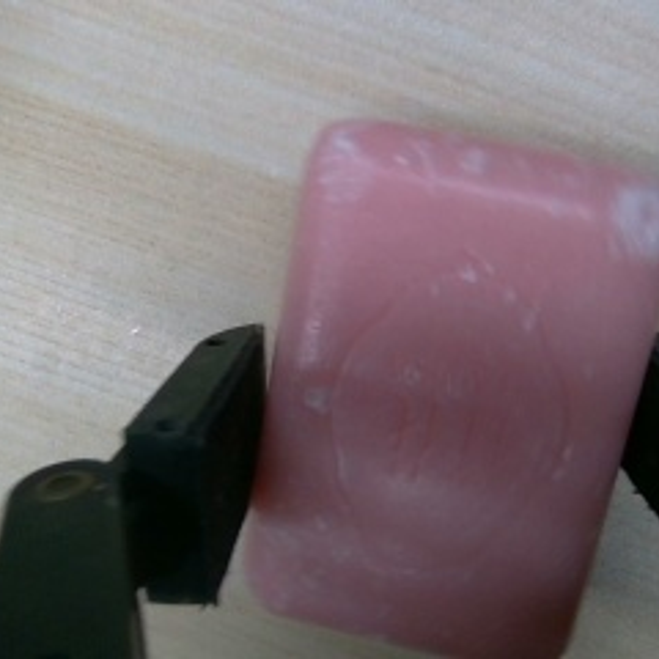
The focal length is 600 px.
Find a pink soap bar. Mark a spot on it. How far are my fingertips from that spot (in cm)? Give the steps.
Where the fingertips would meet: at (433, 363), depth ≈ 11.2 cm
Pink soap bar: at (481, 264), depth ≈ 7.5 cm
Forward = object depth − fingertip depth = 7.5 − 11.2 = -3.7 cm
Right of the fingertips ≈ 0.3 cm
Down from the fingertips ≈ -1.5 cm
Total distance = √(forward² + right² + down²) = √((-3.7)² + 0.3² + (-1.5)²) = 4.0 cm
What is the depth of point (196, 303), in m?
0.115
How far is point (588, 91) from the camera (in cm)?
10.4
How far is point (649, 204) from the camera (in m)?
0.073
